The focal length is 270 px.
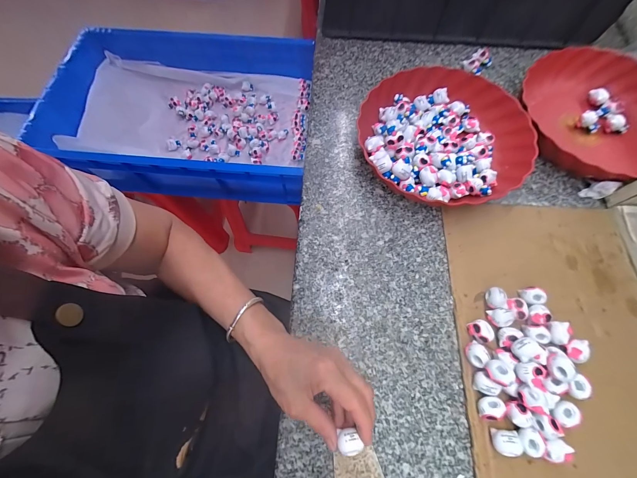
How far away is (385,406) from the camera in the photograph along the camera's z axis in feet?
1.011

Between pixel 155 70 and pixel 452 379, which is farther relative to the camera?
pixel 155 70

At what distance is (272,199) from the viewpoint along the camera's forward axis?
0.689 metres

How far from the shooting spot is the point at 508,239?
1.218ft

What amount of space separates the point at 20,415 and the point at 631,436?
0.531m

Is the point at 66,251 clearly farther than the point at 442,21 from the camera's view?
No

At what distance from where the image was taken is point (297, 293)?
1.169 feet

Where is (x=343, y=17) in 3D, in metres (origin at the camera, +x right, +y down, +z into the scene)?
(0.047, -0.415, 0.512)

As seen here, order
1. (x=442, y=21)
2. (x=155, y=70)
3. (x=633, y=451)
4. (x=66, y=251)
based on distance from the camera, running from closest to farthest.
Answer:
1. (x=66, y=251)
2. (x=633, y=451)
3. (x=442, y=21)
4. (x=155, y=70)

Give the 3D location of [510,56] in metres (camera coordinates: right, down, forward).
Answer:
(0.354, -0.336, 0.504)

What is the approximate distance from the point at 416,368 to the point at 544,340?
146 mm

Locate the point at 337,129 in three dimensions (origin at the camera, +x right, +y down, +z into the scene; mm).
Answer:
(31, -182, 453)

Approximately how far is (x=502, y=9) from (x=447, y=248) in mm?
420

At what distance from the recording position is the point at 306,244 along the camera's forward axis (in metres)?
0.382

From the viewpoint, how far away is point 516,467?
28.1 centimetres

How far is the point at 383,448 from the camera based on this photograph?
29.4 centimetres

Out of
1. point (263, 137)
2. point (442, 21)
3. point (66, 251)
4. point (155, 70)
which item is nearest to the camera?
point (66, 251)

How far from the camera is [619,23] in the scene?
1.778 feet

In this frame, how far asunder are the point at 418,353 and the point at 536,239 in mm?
227

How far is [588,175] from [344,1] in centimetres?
48.5

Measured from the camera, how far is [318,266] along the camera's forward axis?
370 mm

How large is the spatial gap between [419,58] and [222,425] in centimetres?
68.9

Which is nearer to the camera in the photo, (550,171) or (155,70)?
(550,171)
